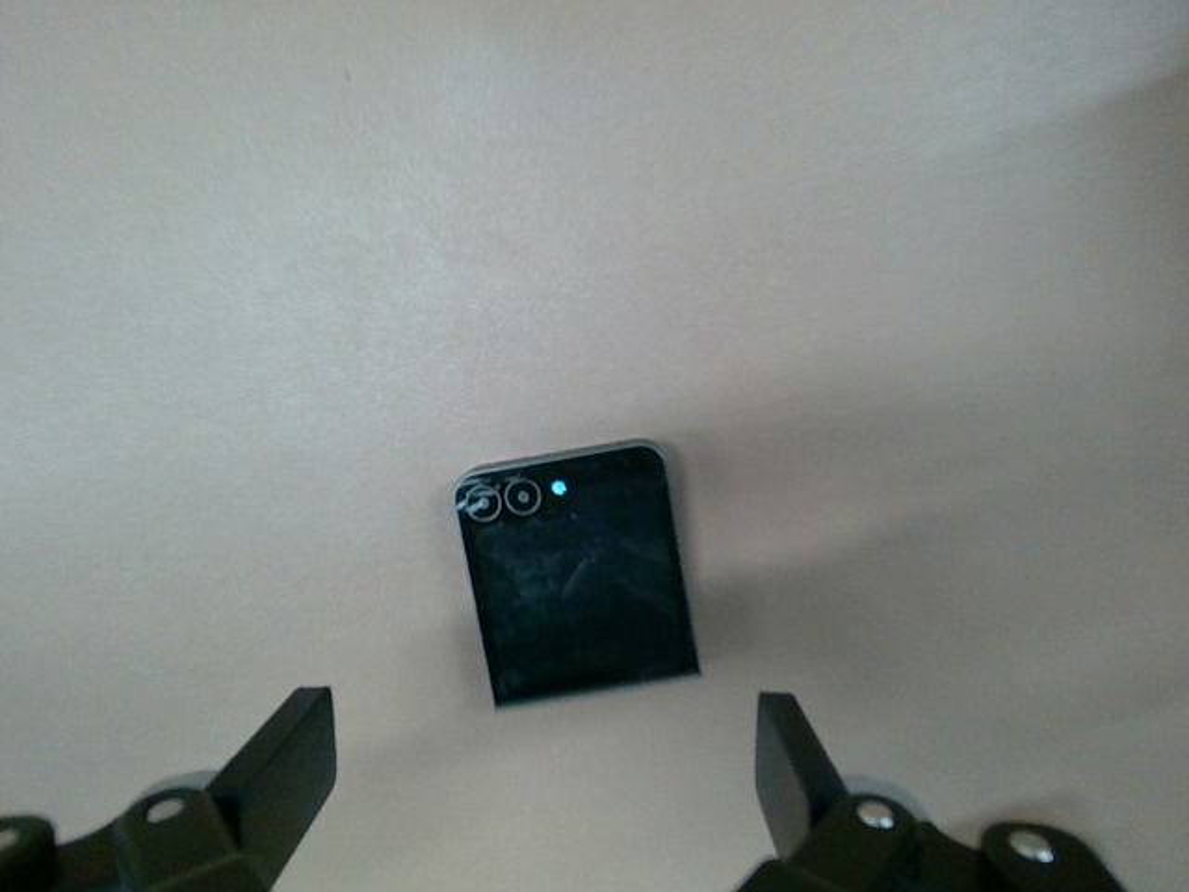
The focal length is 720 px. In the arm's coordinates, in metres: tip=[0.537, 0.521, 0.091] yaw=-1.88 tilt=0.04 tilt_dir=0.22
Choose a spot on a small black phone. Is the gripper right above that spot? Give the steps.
Small black phone: at (567, 530)
Spot straight below the gripper: (570, 605)
Error right in the image ≈ 0.000 m
Error up in the image ≈ 0.026 m
Image right, in the arm's axes = (cos(yaw), sin(yaw)) = (cos(-1.88), sin(-1.88)) = (-0.304, -0.953)
Image up, in the arm's axes = (-sin(yaw), cos(yaw)) = (0.953, -0.304)
Move = error right × image right + error up × image up = 0.000 × (-0.304, -0.953) + 0.026 × (0.953, -0.304) = (0.025, -0.008) m
Target = tip + move = (0.537, 0.521) + (0.025, -0.008) = (0.562, 0.513) m
Distance to move = √(0.025² + (-0.008)²) = 0.026 m
Lined up (within 0.02 m)? 0.026 ≥ 0.02, so no
